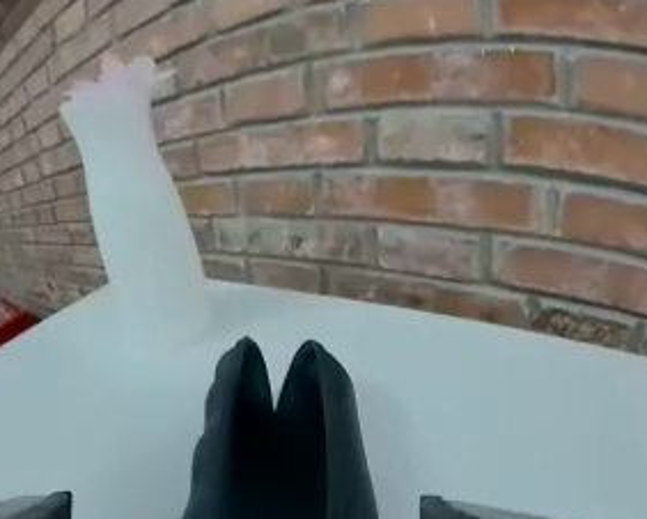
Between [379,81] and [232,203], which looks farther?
[232,203]

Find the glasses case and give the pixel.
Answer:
(281, 481)

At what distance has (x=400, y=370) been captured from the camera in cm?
26.8

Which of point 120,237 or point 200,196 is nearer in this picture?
point 120,237

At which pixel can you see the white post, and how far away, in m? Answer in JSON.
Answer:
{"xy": [127, 184], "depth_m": 0.260}

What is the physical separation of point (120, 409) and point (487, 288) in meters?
0.377

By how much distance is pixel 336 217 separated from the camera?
0.418m

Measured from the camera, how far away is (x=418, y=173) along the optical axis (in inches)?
14.26

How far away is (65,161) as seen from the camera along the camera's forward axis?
61.1 centimetres

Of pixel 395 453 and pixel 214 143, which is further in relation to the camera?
pixel 214 143

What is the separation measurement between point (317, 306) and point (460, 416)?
187 millimetres

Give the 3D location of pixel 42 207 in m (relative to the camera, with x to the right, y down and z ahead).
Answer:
(-0.717, -0.169, 0.728)

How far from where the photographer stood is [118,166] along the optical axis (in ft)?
0.834

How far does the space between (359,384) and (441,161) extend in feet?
0.751

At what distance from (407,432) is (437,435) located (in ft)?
0.064

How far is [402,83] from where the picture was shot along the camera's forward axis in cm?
33.7

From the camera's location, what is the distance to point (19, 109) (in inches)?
24.28

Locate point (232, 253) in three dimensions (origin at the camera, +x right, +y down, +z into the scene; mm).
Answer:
(-133, -11, 507)

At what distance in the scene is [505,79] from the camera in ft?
0.981
